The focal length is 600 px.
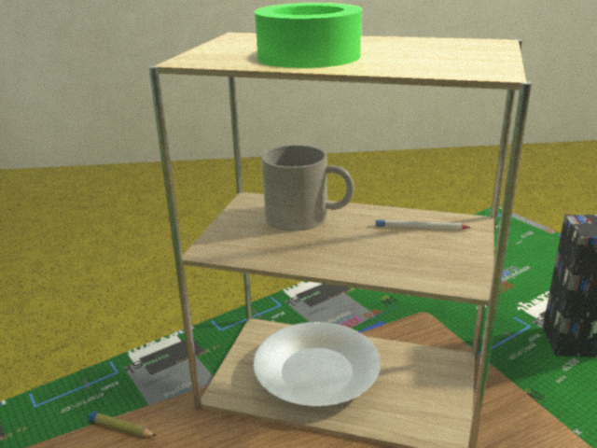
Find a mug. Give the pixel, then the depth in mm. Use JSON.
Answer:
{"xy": [299, 187], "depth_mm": 759}

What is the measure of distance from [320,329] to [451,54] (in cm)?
47.9

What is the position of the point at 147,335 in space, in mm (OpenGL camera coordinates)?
(-543, -402, -2168)

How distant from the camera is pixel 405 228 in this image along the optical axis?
0.787 m

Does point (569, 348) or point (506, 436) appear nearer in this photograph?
point (506, 436)

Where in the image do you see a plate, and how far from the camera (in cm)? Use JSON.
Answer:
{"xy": [316, 364], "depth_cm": 89.4}

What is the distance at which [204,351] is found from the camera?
0.946 m

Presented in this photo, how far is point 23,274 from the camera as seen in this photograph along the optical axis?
256.5 cm

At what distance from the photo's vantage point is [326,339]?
36.88 inches

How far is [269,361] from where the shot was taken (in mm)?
889

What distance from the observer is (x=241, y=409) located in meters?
0.822

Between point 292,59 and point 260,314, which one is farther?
point 260,314

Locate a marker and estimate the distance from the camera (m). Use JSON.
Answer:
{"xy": [119, 425], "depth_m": 0.795}

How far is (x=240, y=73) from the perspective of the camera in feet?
1.969

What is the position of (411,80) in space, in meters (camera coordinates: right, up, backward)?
(0.105, 0.132, -0.556)

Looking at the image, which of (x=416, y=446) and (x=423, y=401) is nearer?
(x=416, y=446)

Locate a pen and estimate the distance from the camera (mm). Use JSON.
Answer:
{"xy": [422, 225], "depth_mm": 779}

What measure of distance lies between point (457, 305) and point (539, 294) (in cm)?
15.5

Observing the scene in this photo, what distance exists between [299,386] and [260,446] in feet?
0.360

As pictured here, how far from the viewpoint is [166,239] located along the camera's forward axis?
9.250 feet

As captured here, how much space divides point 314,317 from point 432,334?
0.195 m
